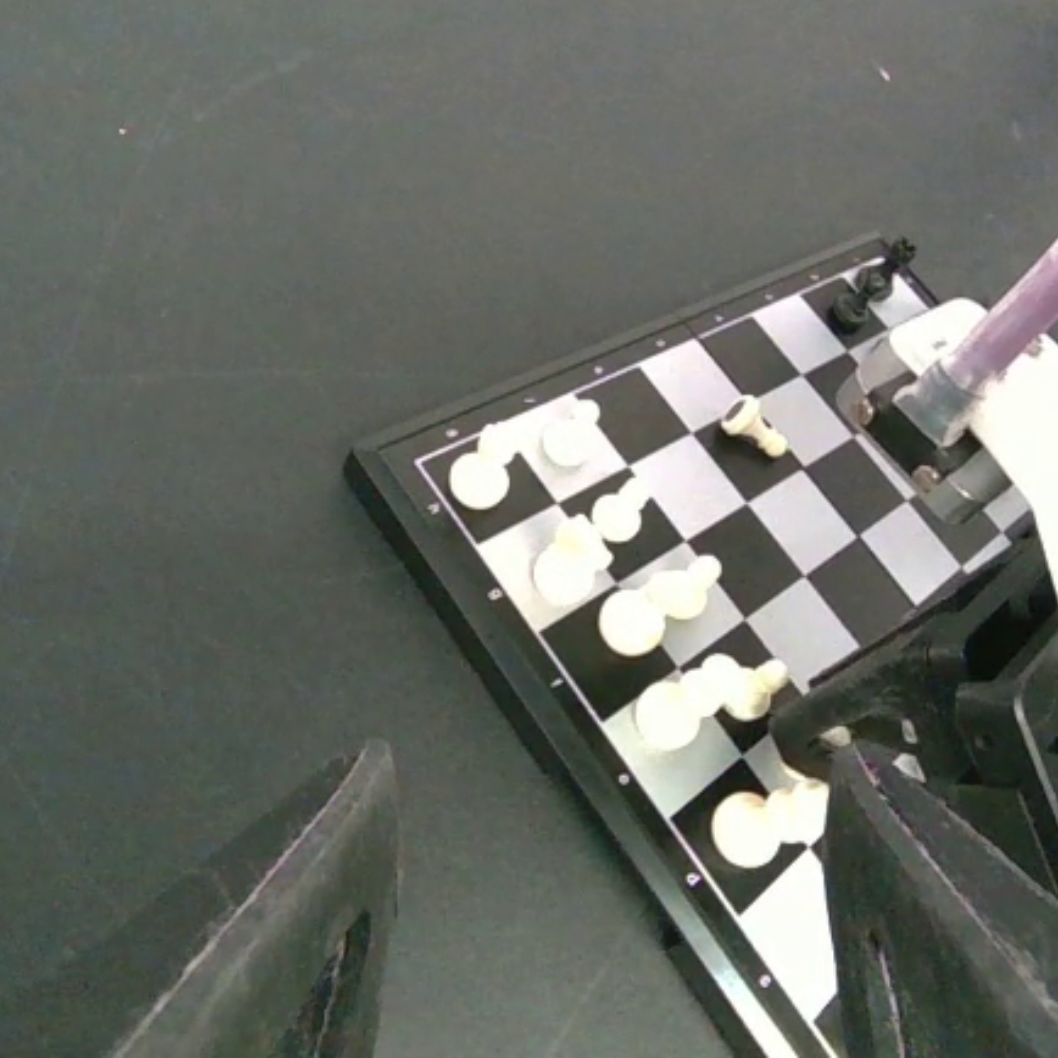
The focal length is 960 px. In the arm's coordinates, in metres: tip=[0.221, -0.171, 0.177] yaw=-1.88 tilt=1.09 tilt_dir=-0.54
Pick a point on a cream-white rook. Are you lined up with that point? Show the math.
Cream-white rook: pixel (744, 418)
Spot straight below the gripper: (337, 989)
Gap right in the picture ≈ 0.105 m
Gap up in the picture ≈ 0.181 m
Picture right, in the arm's axes = (cos(yaw), sin(yaw)) = (cos(-1.88), sin(-1.88)) = (-0.304, -0.953)
Picture up, in the arm's axes = (-sin(yaw), cos(yaw)) = (0.953, -0.304)
Move = gap right * picture right + gap up * picture up = 0.105 * (-0.304, -0.953) + 0.181 * (0.953, -0.304) = (0.141, -0.155) m
Target = tip + move = (0.221, -0.171) + (0.141, -0.155) = (0.362, -0.326) m
Length of the move = sqrt(0.141^2 + (-0.155)^2) = 0.210 m
Lined up (within 0.02 m)? 0.210 >= 0.02, so no
